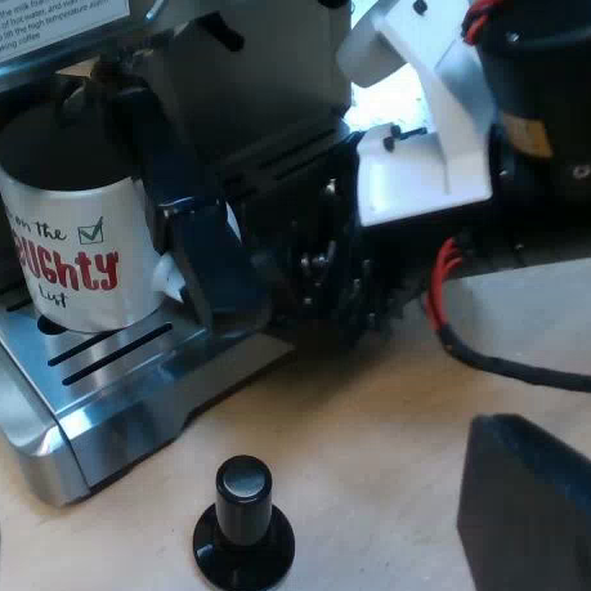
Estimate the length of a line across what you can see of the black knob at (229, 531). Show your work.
Real size ≈ 4.6 cm
Opposite edges: (193, 545), (281, 512)
Size in pixels = √((281 − 193)² + (545 − 512)²) = 94 px
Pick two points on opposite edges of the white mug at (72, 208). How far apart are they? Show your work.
Real size ≈ 11.5 cm
Opposite edges: (30, 111), (123, 326)
Size in pixels = √((123 − 30)² + (326 − 111)²) = 234 px
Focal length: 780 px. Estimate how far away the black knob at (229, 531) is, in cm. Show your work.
Distance from the camera = focal length × real size ÷ size in pixels = 780 × 4.6 ÷ 94 = 38.2 cm
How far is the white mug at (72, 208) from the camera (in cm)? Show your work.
Distance from the camera = focal length × real size ÷ size in pixels = 780 × 11.5 ÷ 234 = 38.3 cm
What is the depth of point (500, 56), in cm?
26.2
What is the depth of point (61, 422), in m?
0.372
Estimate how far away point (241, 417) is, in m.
0.438
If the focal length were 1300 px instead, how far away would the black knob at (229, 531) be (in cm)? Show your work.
Distance from the camera = focal length × real size ÷ size in pixels = 1300 × 4.6 ÷ 94 = 63.6 cm
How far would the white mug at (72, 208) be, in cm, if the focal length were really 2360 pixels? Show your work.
Distance from the camera = focal length × real size ÷ size in pixels = 2360 × 11.5 ÷ 234 = 116.0 cm
